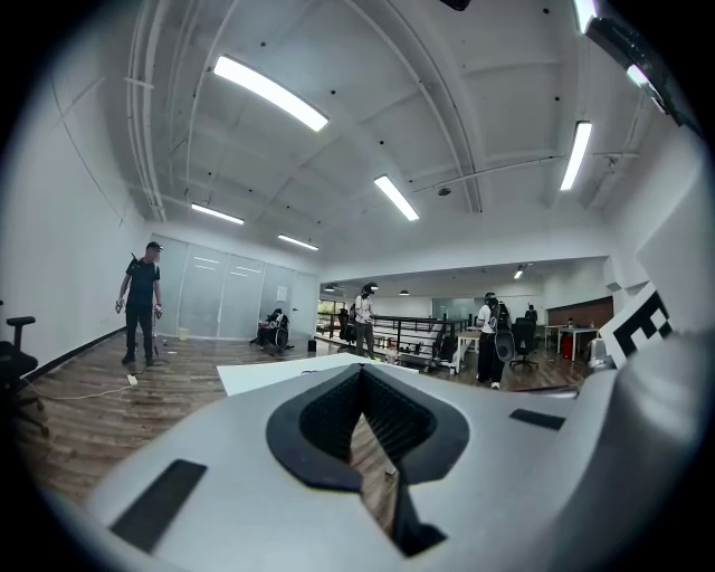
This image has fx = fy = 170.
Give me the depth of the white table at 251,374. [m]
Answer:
0.634m from the camera.
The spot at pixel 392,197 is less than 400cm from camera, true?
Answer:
Yes.
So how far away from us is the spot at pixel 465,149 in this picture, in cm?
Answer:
179.9cm.
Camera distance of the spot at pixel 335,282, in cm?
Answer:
Depth: 556.1cm.
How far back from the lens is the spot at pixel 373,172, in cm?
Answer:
Approximately 278.3cm.
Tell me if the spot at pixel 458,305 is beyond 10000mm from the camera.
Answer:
No.
